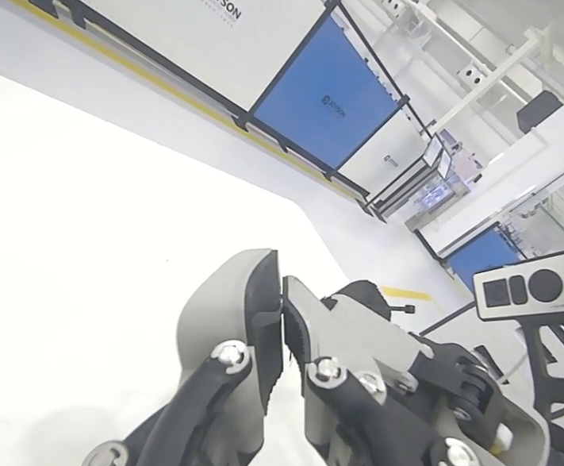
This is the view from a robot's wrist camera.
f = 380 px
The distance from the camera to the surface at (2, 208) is 0.28 metres.
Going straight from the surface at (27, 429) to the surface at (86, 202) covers 0.21 metres.
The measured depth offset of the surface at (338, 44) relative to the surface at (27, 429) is 2.35 metres.
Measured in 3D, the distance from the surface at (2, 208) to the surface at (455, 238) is 4.21 metres.
